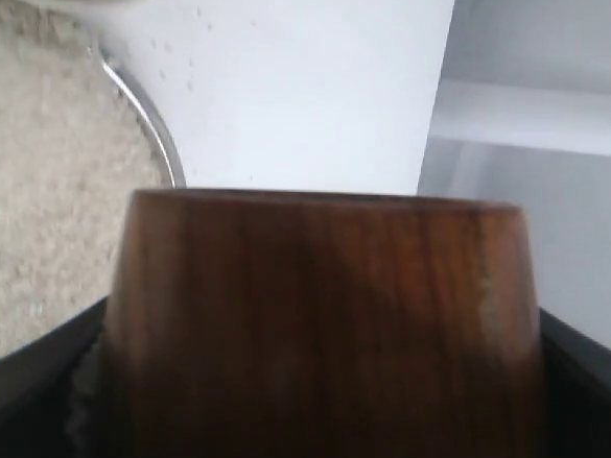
<question>What's the depth of the spot at pixel x=486, y=88 in this frame?</question>
<answer>57.5cm</answer>
<question>camera to the spot at pixel x=381, y=355 distance pls</question>
<answer>7.5cm</answer>
<question>depth from camera for the spot at pixel x=489, y=102</question>
<answer>55.9cm</answer>
<question>I'm trying to figure out if the wooden cup at x=324, y=306 or the spot at pixel x=503, y=42 is closer to the camera. Which?</question>
<answer>The wooden cup at x=324, y=306</answer>
<question>Work out how far the spot at pixel x=412, y=395 is from the camera's viewpoint.</question>
<answer>7.5cm</answer>
<question>I'd like to know the distance between the spot at pixel x=381, y=355 and the wooden cup at x=324, y=306.</question>
<answer>1.1cm</answer>
<question>The spot at pixel x=303, y=430 — depth?</question>
<answer>7.3cm</answer>
<question>In this photo, does the spot at pixel x=95, y=129 lie less than 40cm from the point the shot was taken from? Write 1 for yes and 0 for no.</question>
<answer>1</answer>
